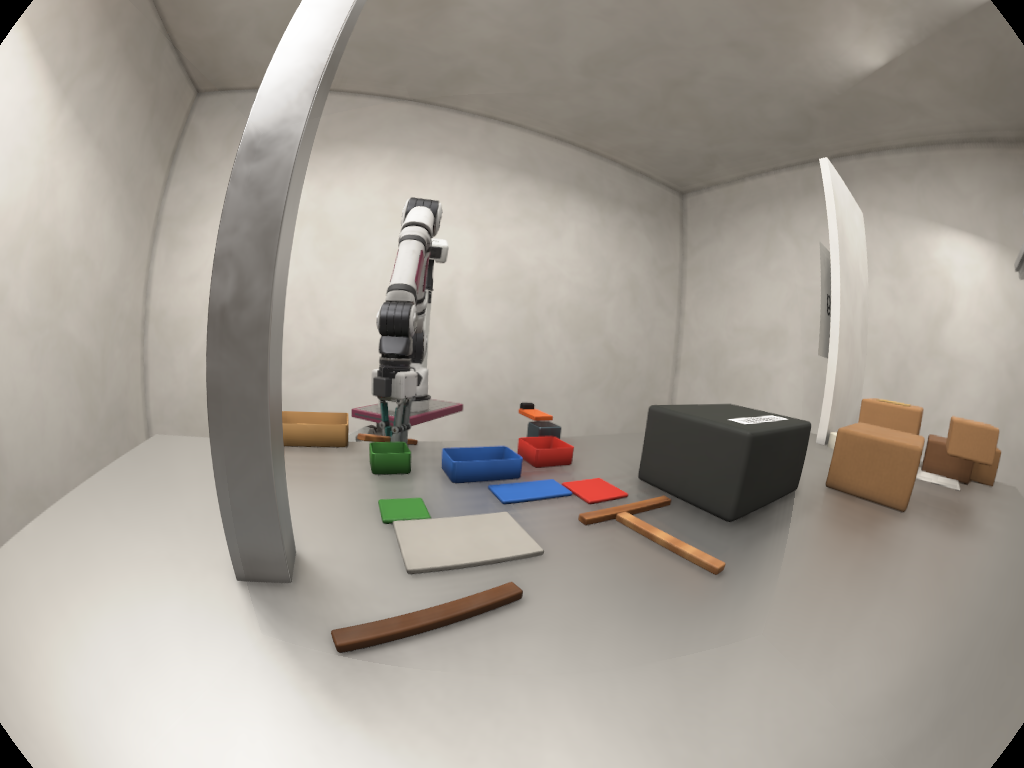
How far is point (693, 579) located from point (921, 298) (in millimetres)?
2409

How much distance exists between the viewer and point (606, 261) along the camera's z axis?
261.9 cm

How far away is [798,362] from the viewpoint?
199.8cm

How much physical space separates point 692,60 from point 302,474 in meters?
2.29

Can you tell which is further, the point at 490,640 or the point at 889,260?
the point at 889,260

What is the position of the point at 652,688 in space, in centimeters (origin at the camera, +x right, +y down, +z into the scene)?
(10.6, 22.9, 19.8)

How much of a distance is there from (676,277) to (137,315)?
3977 millimetres

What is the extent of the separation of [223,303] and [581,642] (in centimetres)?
40.8

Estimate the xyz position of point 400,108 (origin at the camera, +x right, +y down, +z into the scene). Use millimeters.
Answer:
(-715, -1766, 1839)

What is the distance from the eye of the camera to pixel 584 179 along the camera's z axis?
244.9cm

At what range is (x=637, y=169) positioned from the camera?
102.28 inches

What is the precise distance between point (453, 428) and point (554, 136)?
7.205ft

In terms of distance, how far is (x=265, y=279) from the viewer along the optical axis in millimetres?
244

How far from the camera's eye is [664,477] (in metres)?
0.61

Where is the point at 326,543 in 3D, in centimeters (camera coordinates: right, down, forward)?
(-21.4, 18.4, 36.2)

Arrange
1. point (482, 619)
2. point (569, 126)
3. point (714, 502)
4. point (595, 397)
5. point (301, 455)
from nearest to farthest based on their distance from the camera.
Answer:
point (482, 619)
point (714, 502)
point (301, 455)
point (569, 126)
point (595, 397)

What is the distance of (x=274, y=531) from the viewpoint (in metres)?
0.27

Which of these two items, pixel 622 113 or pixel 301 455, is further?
pixel 622 113

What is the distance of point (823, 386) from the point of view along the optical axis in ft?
5.96

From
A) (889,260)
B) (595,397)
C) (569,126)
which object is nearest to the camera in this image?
(889,260)

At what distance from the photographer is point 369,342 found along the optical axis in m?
2.02

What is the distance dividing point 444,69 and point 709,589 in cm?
242.3

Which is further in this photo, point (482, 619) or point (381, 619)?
point (482, 619)
